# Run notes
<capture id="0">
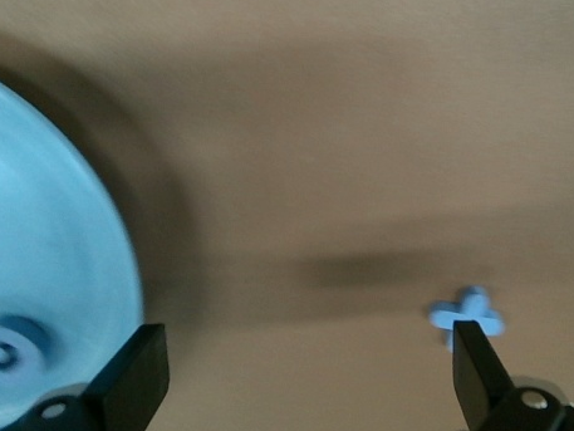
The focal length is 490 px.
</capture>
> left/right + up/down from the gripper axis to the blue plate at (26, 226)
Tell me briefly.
117 mm left and 26 mm up in the tool frame.
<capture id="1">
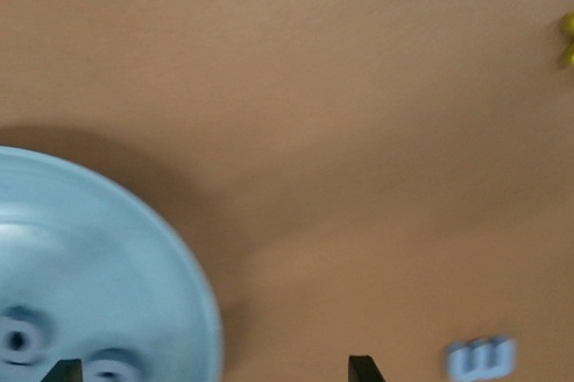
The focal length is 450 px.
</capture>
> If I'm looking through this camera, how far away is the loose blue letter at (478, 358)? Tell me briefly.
Roughly 260 mm.
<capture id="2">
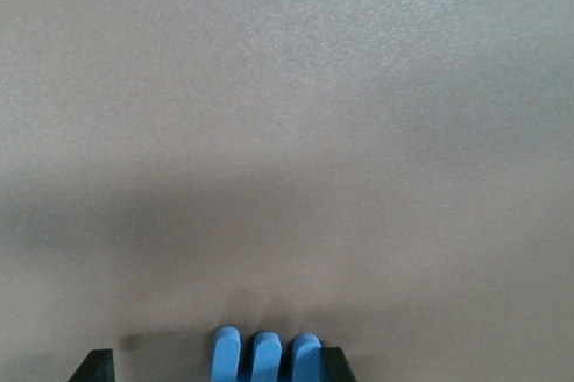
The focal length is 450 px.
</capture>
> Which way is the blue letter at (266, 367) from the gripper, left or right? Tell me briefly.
Right, I think.
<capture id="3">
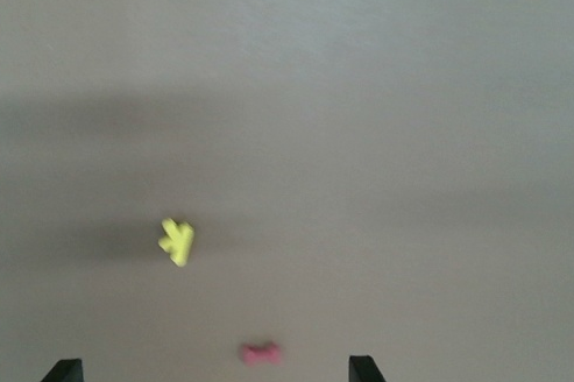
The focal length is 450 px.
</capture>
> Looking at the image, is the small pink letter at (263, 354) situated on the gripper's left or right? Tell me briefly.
The answer is right.
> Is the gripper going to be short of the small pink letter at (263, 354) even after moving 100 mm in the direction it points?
yes
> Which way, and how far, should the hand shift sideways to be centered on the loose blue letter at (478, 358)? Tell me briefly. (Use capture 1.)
147 mm right, approximately.
